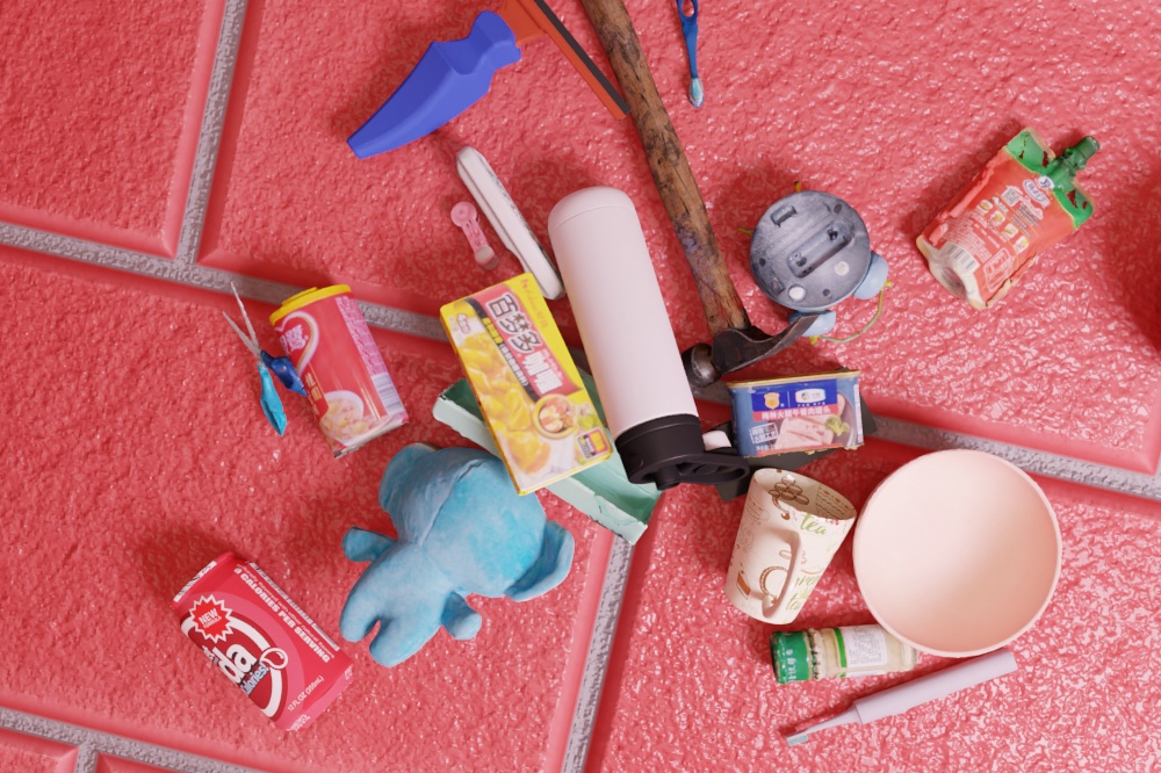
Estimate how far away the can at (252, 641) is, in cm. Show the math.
Opposite edges: (195, 575), (328, 706)
Actual size across the line of sight: about 14.8 cm
Size in pixels = sqrt((328 - 195)^2 + (706 - 575)^2) = 187 px
Focal length: about 1070 px
Depth = focal length * actual size / size in pixels = 1070 * 14.8 / 187 = 84.7 cm
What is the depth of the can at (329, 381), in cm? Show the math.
Opposite edges: (303, 290), (373, 439)
Actual size across the line of sight: about 12.9 cm
Size in pixels = sqrt((373 - 303)^2 + (439 - 290)^2) = 165 px
Depth = focal length * actual size / size in pixels = 1070 * 12.9 / 165 = 83.7 cm
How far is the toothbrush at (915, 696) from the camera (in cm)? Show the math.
Opposite edges: (786, 740), (1015, 656)
Actual size across the line of sight: about 19.2 cm
Size in pixels = sqrt((1015 - 786)^2 + (740 - 656)^2) = 244 px
Depth = focal length * actual size / size in pixels = 1070 * 19.2 / 244 = 84.2 cm
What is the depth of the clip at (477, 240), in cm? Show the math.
Opposite edges: (457, 202), (491, 269)
Actual size across the line of sight: about 5.9 cm
Size in pixels = sqrt((491 - 457)^2 + (269 - 202)^2) = 75 px
Depth = focal length * actual size / size in pixels = 1070 * 5.9 / 75 = 84.2 cm
